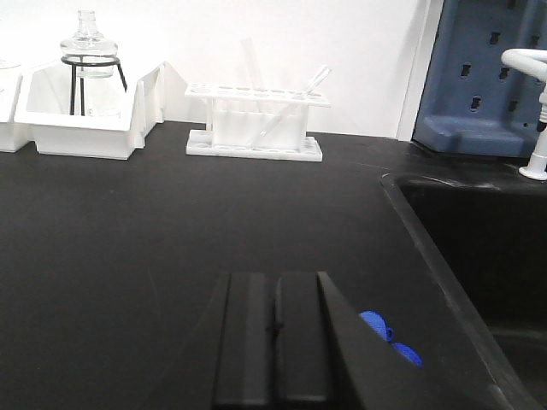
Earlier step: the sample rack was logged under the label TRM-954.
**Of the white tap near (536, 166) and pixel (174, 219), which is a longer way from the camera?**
the white tap near (536, 166)

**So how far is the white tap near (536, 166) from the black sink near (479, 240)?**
6.3 inches

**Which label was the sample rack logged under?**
The sample rack was logged under the label TRM-954.

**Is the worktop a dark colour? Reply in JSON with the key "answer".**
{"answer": "yes"}

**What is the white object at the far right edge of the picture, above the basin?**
a white tap

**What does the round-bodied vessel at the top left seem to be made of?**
It seems to be made of clear glass.

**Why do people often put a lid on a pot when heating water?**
A lid keeps the heat in, so the water boils sooner.

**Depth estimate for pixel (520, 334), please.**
29.6 inches

